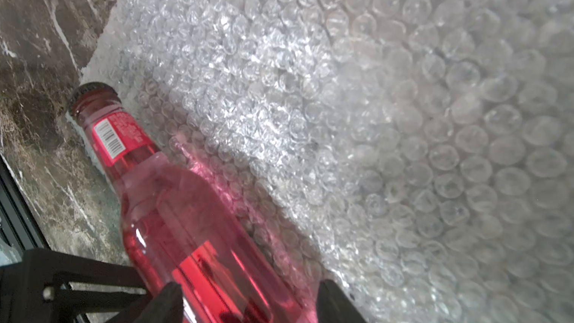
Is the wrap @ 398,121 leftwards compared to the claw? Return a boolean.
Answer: false
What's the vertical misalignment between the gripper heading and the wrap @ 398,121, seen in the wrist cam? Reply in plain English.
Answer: In the gripper frame, the wrap @ 398,121's up/down displacement from the approach line is 49 millimetres up.
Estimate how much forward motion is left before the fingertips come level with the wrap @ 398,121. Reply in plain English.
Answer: For the fingertips to be even with the wrap @ 398,121, the arm must advance 41 millimetres.
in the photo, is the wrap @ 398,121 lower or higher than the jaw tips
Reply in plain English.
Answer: The wrap @ 398,121 is higher in the photo.
